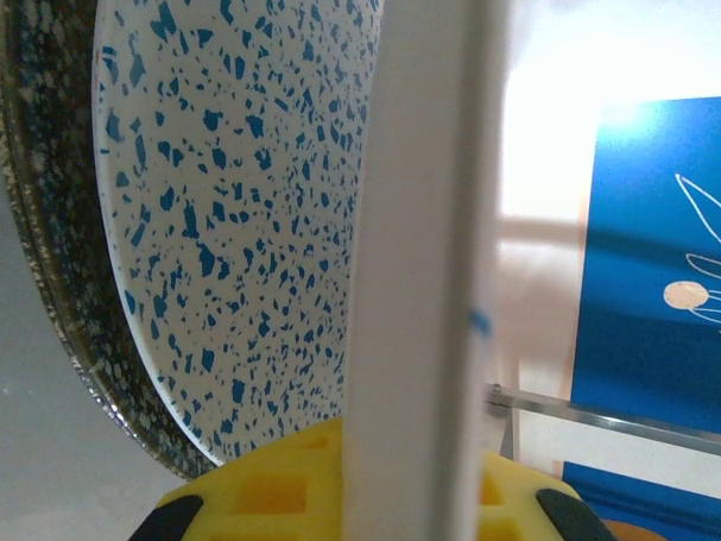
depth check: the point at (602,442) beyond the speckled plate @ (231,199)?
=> yes
